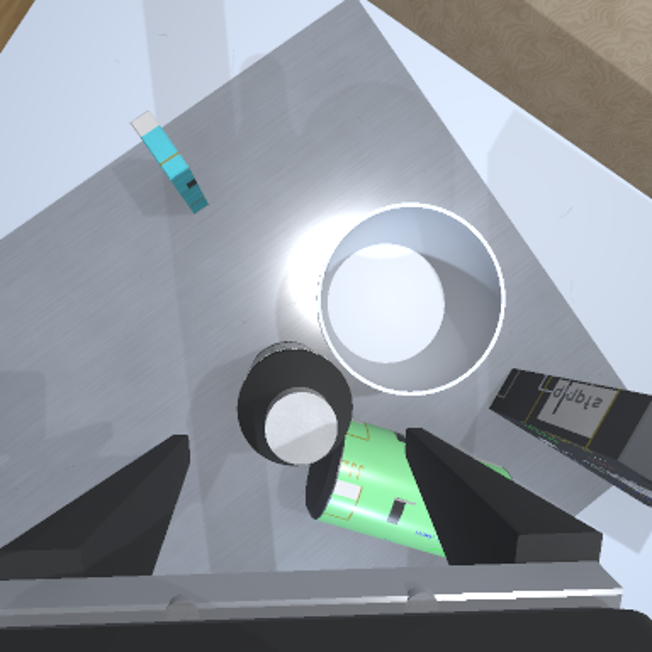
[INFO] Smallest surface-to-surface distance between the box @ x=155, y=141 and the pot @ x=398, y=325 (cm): 9 centimetres
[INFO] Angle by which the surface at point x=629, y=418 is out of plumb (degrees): 1 deg
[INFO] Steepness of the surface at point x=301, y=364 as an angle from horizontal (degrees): 56 deg
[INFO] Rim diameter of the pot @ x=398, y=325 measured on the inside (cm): 11 centimetres
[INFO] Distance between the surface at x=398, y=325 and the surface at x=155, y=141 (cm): 19 centimetres
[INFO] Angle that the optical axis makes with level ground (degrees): 82 deg
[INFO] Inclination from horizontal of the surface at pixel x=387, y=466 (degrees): 34 deg
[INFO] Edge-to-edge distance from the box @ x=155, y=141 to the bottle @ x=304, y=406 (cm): 11 centimetres
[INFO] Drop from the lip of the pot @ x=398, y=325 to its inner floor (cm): 5 centimetres
